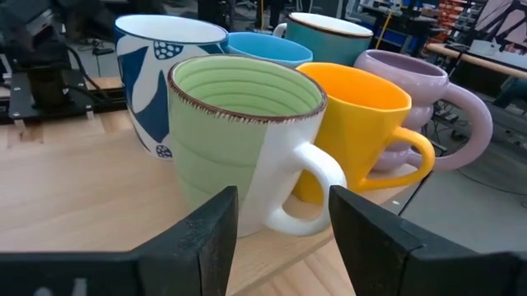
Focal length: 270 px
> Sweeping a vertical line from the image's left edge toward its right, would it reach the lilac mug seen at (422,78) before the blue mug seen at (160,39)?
no
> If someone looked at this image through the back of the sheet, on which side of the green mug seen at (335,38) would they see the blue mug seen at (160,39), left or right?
right
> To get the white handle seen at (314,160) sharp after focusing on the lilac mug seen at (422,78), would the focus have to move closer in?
yes
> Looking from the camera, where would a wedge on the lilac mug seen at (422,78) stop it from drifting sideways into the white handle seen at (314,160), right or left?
left
